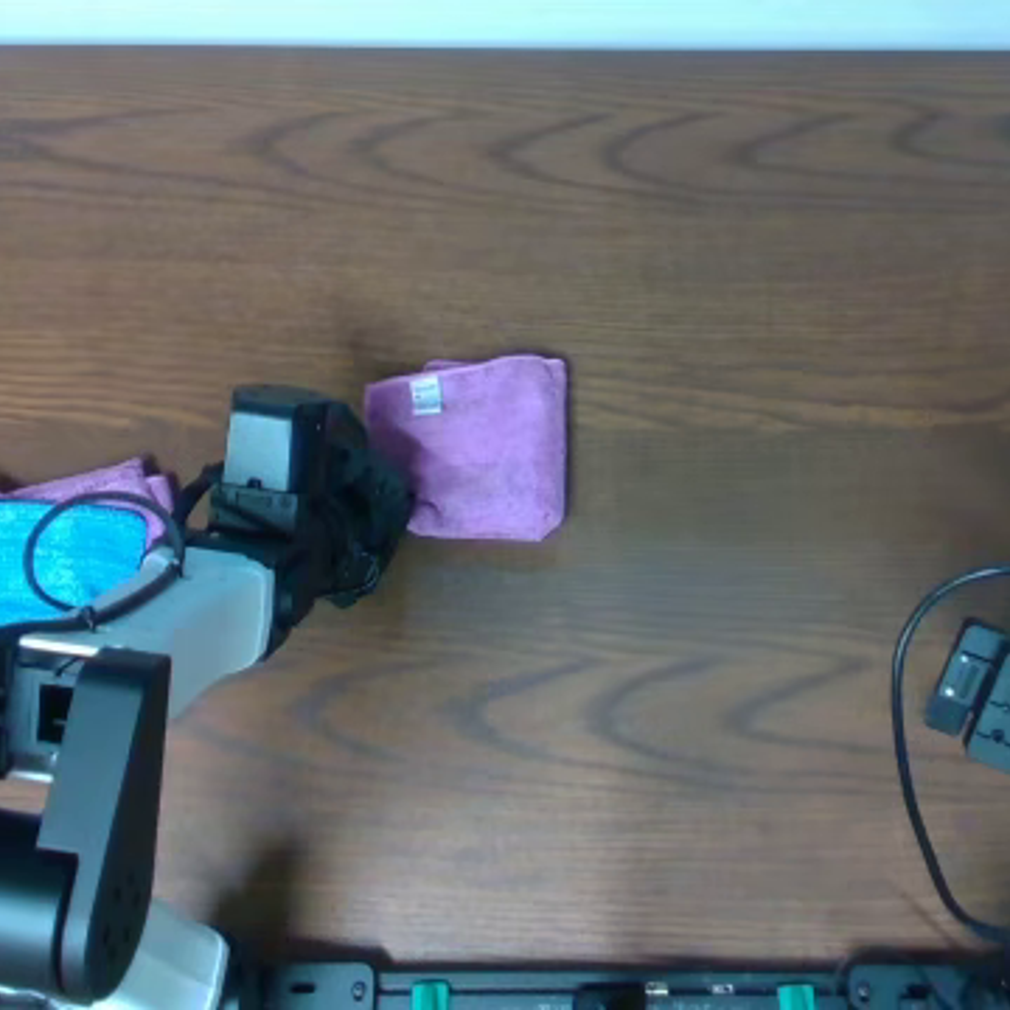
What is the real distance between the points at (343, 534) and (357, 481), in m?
0.051
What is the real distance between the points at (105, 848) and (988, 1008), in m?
0.483
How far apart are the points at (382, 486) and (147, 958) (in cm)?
34.2
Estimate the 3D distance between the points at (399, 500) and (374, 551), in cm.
4.0
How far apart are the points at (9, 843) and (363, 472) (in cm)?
41.3
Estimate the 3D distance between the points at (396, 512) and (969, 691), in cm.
37.2
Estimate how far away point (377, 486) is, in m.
0.839
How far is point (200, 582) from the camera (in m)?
0.615
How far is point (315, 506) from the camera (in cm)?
79.7
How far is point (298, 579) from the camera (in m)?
0.696
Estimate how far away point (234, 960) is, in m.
0.701
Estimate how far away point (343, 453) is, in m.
0.842
